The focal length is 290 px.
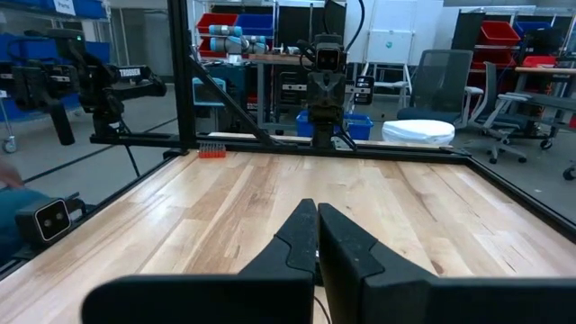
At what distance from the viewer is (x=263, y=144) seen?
772mm

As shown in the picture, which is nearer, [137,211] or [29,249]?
[29,249]

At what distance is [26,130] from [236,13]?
10.469ft

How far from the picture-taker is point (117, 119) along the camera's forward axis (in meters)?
0.798

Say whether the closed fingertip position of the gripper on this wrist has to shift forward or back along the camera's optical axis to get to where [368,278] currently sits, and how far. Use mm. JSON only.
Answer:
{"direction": "back", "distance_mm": 52}

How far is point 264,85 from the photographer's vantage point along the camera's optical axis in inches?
104.39

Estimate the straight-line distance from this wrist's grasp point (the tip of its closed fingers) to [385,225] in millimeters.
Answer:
378

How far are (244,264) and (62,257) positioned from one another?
22.5 centimetres

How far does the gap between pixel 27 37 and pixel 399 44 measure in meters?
4.917

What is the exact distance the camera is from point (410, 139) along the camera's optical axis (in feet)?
5.699

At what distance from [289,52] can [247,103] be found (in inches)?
23.61

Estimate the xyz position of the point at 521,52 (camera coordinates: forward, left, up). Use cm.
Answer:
(366.3, -295.8, 141.3)

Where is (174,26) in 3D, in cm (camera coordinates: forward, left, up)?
(67.4, 27.0, 32.0)

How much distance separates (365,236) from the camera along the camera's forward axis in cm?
7.6

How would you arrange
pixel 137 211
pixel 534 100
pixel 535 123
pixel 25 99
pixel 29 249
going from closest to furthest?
pixel 29 249 < pixel 137 211 < pixel 25 99 < pixel 534 100 < pixel 535 123

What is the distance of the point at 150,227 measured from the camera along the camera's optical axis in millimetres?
425

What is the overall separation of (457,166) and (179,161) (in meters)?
0.673

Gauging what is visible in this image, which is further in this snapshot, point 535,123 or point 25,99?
point 535,123

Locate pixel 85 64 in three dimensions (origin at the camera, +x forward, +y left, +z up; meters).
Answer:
(0.691, 0.492, 0.238)

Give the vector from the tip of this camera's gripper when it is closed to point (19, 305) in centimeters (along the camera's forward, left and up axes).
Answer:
(17.9, 28.1, -12.4)

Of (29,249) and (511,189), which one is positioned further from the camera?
(511,189)

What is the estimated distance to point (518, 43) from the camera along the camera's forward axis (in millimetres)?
3872

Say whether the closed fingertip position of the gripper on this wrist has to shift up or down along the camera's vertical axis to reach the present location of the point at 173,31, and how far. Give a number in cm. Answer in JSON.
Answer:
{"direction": "up", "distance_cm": 32.8}

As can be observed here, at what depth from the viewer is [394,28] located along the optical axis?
455.9 centimetres

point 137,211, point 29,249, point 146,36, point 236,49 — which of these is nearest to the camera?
point 29,249

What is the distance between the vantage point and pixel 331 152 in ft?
2.453

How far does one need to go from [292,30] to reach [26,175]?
3.389 metres
